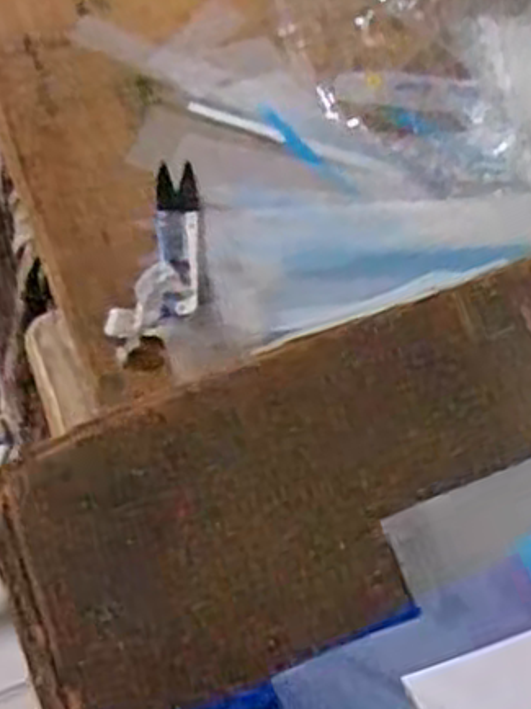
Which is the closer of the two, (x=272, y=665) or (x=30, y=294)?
(x=272, y=665)

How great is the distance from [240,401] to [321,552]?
0.321 ft

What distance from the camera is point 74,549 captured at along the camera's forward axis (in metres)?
0.63

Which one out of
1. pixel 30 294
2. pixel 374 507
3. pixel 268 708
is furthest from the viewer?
pixel 30 294

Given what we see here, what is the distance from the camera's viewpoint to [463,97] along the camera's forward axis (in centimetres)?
82.0

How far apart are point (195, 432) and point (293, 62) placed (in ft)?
1.02

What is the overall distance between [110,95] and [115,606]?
1.215 ft

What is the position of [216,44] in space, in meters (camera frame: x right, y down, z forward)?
(-0.036, -0.227, 0.830)

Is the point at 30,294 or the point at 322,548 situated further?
the point at 30,294

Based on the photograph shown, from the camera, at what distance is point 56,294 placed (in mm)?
755

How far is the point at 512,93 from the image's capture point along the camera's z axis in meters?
0.81

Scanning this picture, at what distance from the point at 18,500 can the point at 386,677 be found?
219 millimetres

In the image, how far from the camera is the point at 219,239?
757 mm

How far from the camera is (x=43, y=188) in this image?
796mm

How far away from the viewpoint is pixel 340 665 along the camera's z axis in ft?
1.96

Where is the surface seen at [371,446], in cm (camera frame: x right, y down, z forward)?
(6.0, 5.1, 65.3)

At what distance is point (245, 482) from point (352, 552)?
0.07 meters

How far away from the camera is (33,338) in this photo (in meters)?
0.74

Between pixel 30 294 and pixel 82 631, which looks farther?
pixel 30 294

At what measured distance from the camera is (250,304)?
0.74 meters

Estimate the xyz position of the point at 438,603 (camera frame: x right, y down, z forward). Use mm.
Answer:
(92, 131, 617)

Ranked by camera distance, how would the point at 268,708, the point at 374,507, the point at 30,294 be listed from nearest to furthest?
the point at 268,708, the point at 374,507, the point at 30,294

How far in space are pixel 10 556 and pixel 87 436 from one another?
0.08 metres
